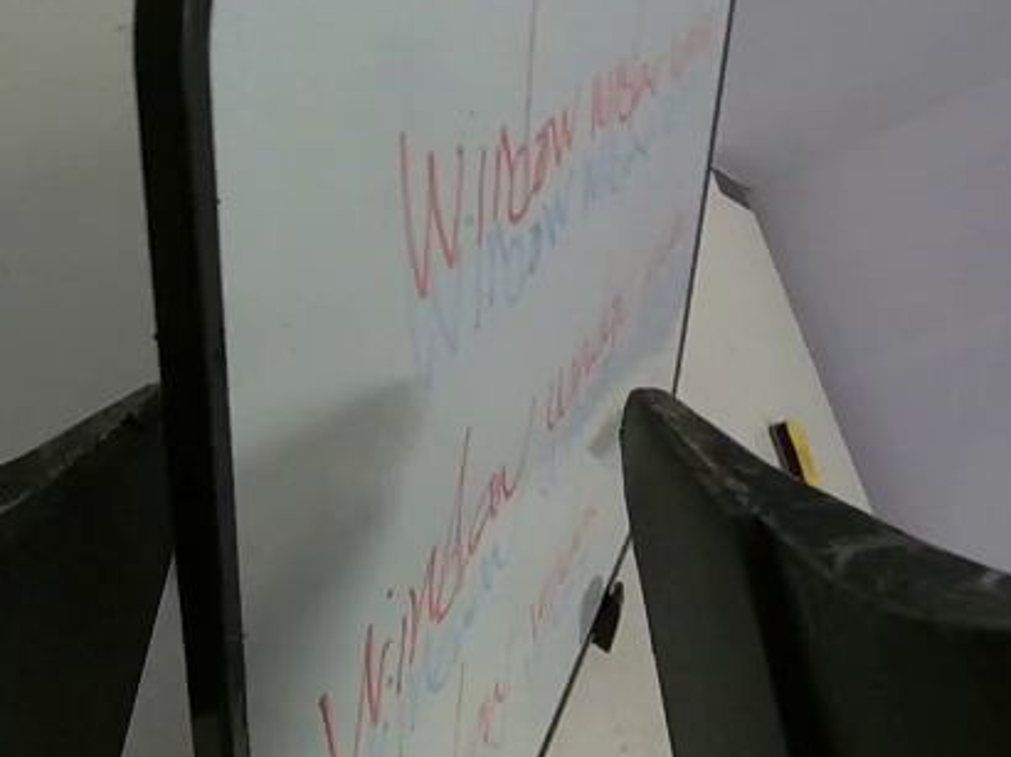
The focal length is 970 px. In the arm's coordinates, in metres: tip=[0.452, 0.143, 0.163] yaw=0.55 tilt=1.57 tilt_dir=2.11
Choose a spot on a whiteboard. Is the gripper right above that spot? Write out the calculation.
Whiteboard: pixel (435, 35)
Where the gripper would land: (400, 406)
Error right in the picture ≈ -0.031 m, ignoring height (the point only appears right of the landing spot because of the viewpoint)
Error up in the picture ≈ 0.033 m
Picture right, in the arm's axes = (cos(yaw), sin(yaw)) = (cos(0.55), sin(0.55)) = (0.853, 0.523)
Picture up, in the arm's axes = (-sin(yaw), cos(yaw)) = (-0.523, 0.853)
Move = error right × picture right + error up × picture up = -0.031 × (0.853, 0.523) + 0.033 × (-0.523, 0.853) = (-0.044, 0.012) m
Target = tip + move = (0.452, 0.143) + (-0.044, 0.012) = (0.408, 0.155) m
Distance to move = √((-0.044)² + 0.012²) = 0.046 m
Lined up (within 0.02 m)? 0.046 ≥ 0.02, so no
